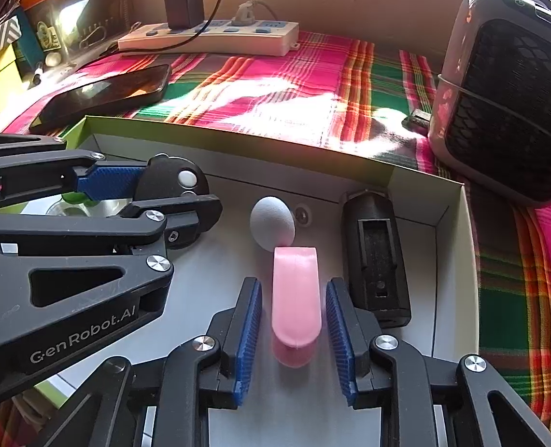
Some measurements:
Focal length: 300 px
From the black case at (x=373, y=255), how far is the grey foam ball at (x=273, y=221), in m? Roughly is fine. 0.05 m
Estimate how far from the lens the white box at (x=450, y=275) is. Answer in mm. 116 mm
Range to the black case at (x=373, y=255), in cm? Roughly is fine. 12 cm
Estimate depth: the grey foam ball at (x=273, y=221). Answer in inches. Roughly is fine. 5 in
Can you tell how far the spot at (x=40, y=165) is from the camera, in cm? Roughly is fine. 9 cm
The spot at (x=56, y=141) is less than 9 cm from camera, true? no
